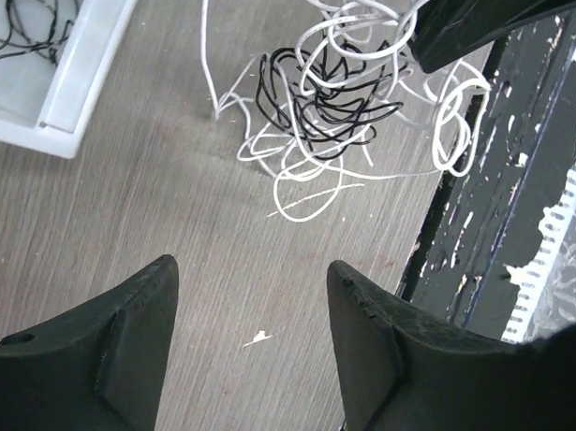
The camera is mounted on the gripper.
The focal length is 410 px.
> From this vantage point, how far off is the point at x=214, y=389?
Roughly 316 mm
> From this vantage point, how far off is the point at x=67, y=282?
Roughly 272 mm
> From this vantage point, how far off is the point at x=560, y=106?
Roughly 356 mm
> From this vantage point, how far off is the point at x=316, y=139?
Roughly 303 mm
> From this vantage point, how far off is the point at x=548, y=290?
Roughly 386 mm
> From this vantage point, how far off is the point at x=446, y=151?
Roughly 337 mm
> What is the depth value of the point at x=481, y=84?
Roughly 329 mm
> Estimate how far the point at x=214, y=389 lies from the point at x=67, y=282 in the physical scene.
Roughly 139 mm
